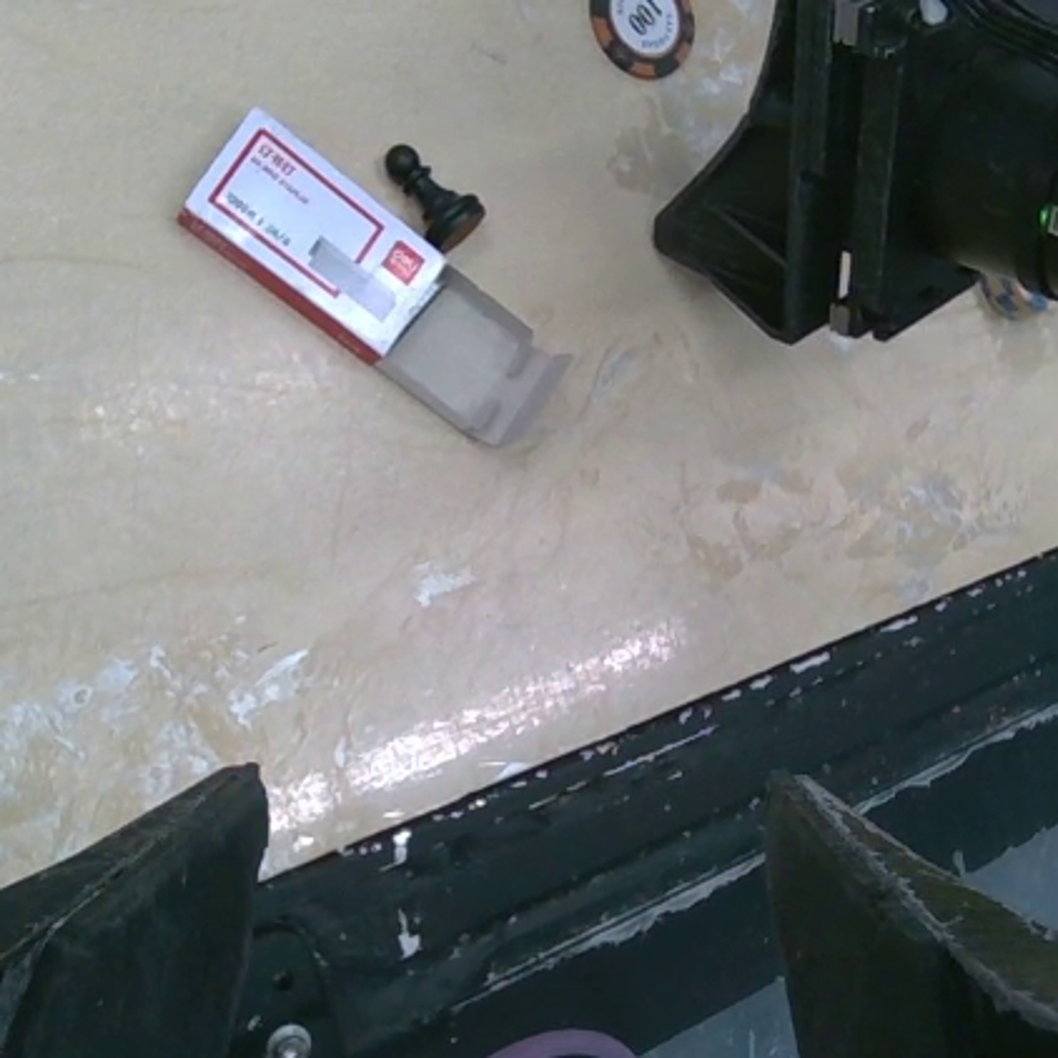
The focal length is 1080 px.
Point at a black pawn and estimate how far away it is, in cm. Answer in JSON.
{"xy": [450, 206], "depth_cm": 32.3}
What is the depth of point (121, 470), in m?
0.30
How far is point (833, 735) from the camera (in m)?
0.41
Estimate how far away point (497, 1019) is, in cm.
35.3
